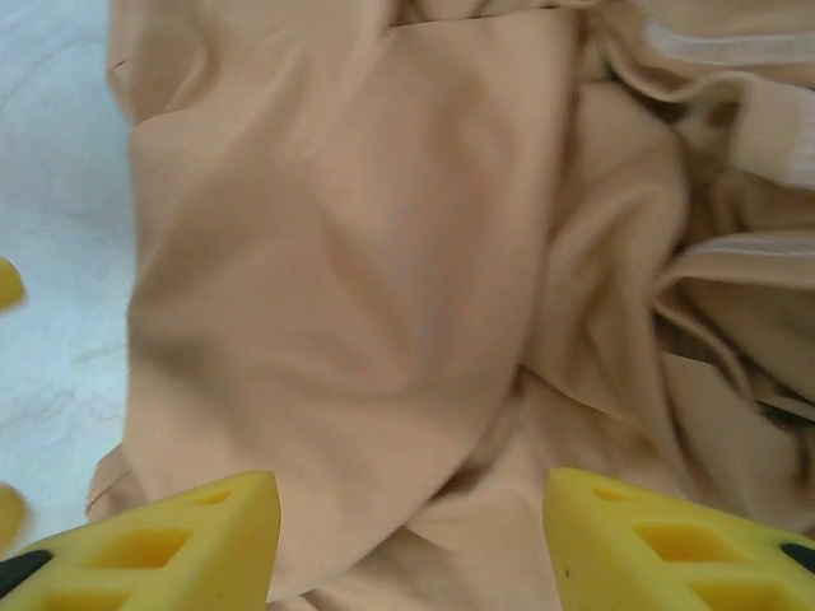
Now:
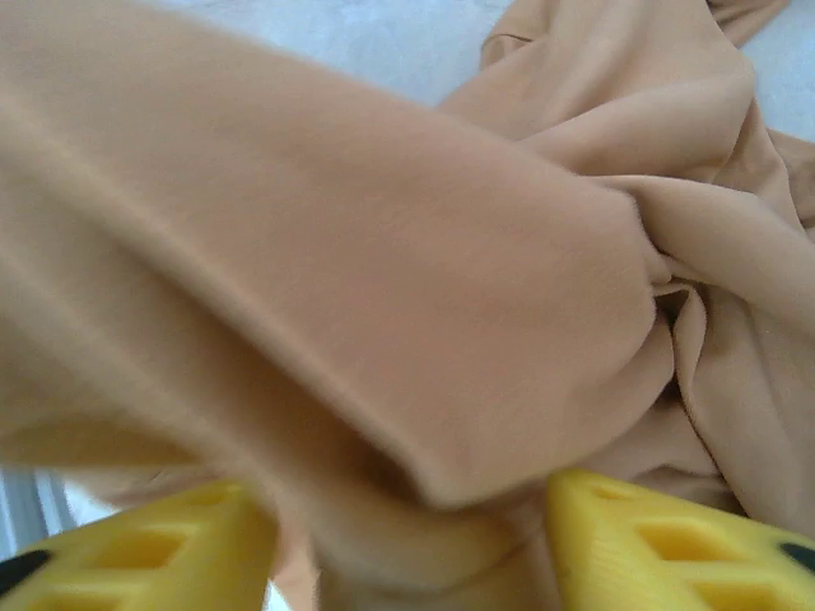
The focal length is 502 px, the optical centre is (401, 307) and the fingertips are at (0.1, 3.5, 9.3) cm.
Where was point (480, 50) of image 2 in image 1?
[111, 94]
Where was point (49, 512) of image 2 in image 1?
out of view
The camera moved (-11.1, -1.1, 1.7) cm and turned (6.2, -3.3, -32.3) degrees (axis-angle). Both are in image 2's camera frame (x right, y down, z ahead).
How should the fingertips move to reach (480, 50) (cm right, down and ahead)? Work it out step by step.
Match in image 1: (111, 94)
Lens distortion: small
Corrected for the turn = (111, 94) rotated by (-6.2, 3.3, 32.3) degrees = (291, 54)
Shift in x = 291 - 480 = -189 px
Pixels from centre = 291 - 401 = -110 px
Depth = (focal length × move right - pixels from centre × move ahead) / shift = (502 × (-11.1) - (-110) × 1.7) / (-189) = (-5572.2 - (-187)) / (-189) = -5385.2 / (-189) = 28.5 cm
Right of the camera = (x - centre x) × depth / focal length = (480 - 401) × 28.5 / 502 = 4.5 cm
Down from the camera = (y - centre y) × depth / focal length = (50 - 307) × 28.5 / 502 = -14.6 cm
From the fingertips = (right, down, depth) - fingertips = (4.5, -14.6, 28.5) - (0.1, 3.5, 9.3) = (4.4, -18.1, 19.2) cm
Between the fingers? no
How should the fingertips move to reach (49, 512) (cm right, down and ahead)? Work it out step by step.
Match in image 1: out of view, so can't triangulate
Depth by eye ≈ 24.9 cm
Right of the camera ≈ -17.7 cm
Down from the camera ≈ 10.3 cm
From the fingertips = (right, down, depth) - fingertips = (-17.7, 10.3, 24.9) - (0.1, 3.5, 9.3) = (-17.8, 6.8, 15.6) cm
Between the fingers? no
